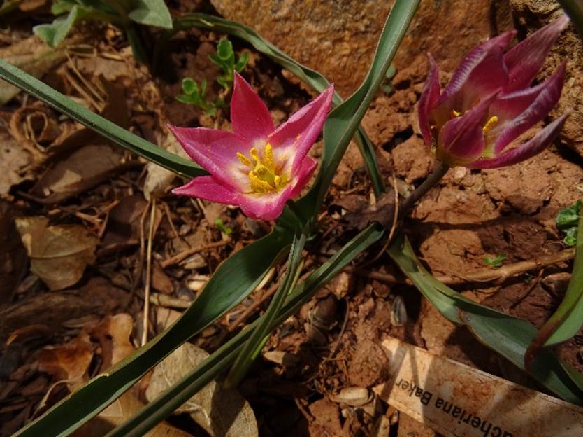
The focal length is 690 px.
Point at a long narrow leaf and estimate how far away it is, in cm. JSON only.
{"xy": [292, 68], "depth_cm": 30.6}
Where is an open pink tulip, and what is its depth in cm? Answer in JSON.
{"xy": [254, 154], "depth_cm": 26.6}
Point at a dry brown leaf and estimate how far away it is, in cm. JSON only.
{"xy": [78, 172], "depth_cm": 34.8}
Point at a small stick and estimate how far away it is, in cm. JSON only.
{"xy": [149, 274], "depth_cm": 32.9}
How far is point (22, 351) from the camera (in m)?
0.31
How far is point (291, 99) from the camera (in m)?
0.35
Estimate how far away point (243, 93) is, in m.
0.25
